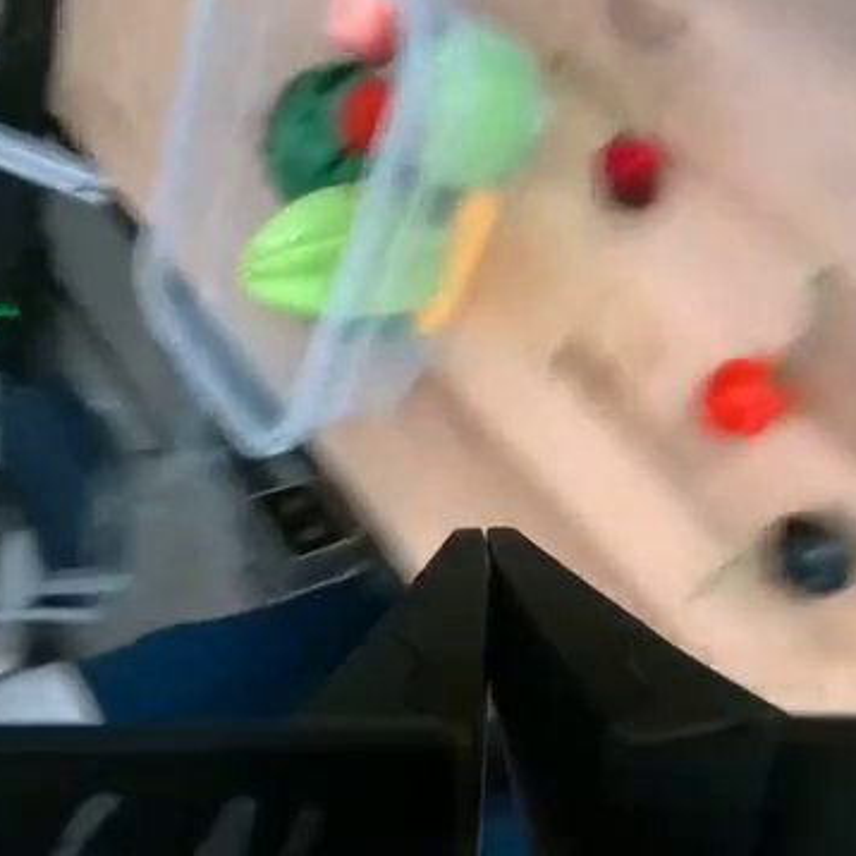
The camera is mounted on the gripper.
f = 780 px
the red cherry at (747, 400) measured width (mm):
25
